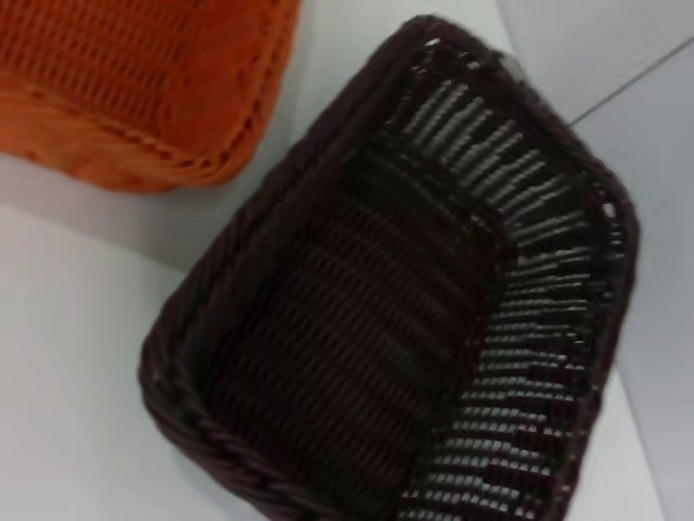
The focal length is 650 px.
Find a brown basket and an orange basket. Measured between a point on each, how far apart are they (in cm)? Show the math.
Brown basket: pixel (401, 303), depth ≈ 41.1 cm
Orange basket: pixel (151, 87), depth ≈ 37.3 cm
Gap in the image plane ≈ 19.1 cm
Depth gap = 41.1 - 37.3 = 3.8 cm
Distance = √(gap in the image plane² + depth gap²) = √(19.1² + 3.8²) = 19.5 cm
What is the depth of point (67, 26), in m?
0.359
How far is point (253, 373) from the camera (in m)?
0.352
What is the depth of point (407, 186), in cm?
44.6
